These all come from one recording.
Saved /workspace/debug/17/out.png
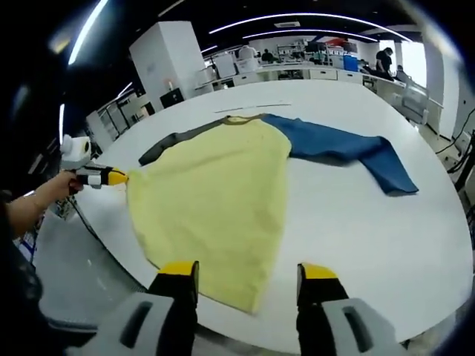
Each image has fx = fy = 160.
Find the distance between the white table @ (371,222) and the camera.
13.9 cm
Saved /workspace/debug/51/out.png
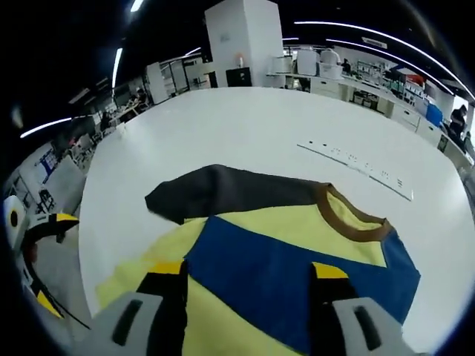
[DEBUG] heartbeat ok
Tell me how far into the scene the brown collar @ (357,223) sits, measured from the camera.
17.5 cm
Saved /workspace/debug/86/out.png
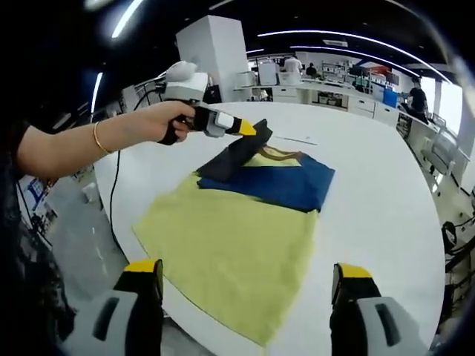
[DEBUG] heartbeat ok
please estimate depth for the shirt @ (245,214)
29.2 cm
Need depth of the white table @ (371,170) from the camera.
33.2 cm
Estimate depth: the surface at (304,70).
421.3 cm
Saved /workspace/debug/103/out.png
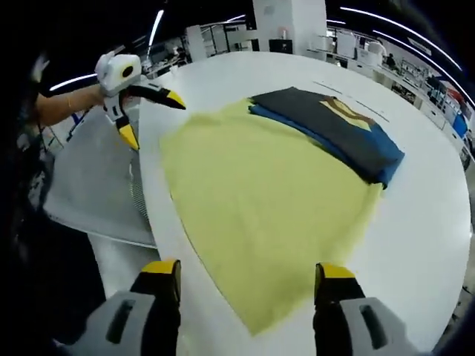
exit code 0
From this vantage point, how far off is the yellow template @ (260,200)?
17.9 cm
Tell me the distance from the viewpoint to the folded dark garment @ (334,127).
23.7 cm
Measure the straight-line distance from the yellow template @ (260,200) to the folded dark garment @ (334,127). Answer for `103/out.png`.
20.1 cm
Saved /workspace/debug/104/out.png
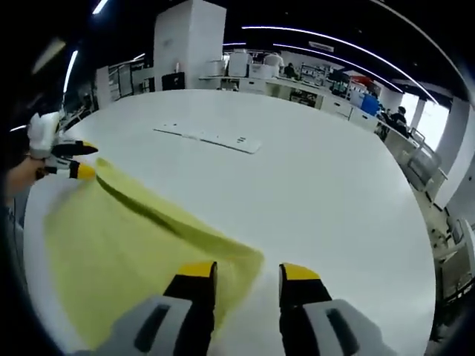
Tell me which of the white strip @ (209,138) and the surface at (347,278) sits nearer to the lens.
the surface at (347,278)
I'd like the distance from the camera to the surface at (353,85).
343.0 cm
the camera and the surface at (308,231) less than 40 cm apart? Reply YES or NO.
YES
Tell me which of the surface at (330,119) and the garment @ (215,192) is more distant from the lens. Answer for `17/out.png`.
the surface at (330,119)
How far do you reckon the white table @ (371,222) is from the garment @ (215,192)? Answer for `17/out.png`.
22.0 cm
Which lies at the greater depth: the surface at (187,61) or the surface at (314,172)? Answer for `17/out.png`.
the surface at (187,61)
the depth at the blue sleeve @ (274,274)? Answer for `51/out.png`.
15.1 cm
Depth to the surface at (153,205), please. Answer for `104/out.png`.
16.9 cm
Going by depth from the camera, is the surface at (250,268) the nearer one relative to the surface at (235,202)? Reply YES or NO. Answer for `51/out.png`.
YES
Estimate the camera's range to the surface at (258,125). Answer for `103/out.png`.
26.1 cm
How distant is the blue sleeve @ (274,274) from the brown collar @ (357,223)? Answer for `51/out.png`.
13.5 cm
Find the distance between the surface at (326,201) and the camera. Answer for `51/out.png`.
20.8 cm
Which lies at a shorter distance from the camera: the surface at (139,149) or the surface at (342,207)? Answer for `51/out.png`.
the surface at (342,207)
